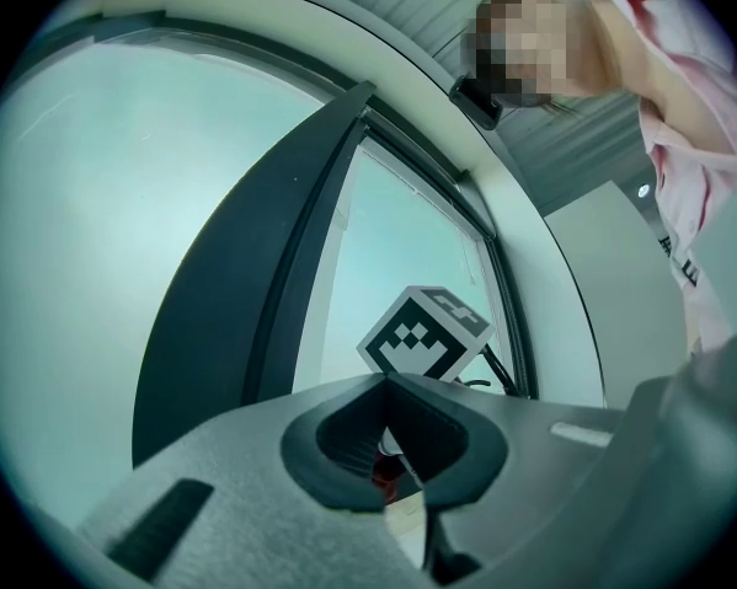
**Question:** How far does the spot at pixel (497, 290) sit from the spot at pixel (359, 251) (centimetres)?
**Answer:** 68.3 centimetres.

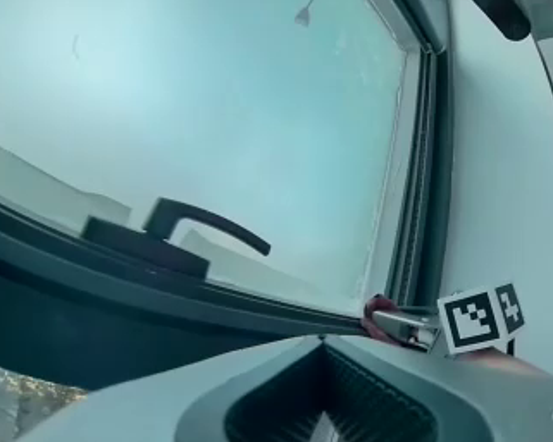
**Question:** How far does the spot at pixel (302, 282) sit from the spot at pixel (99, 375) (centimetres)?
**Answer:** 28.2 centimetres.

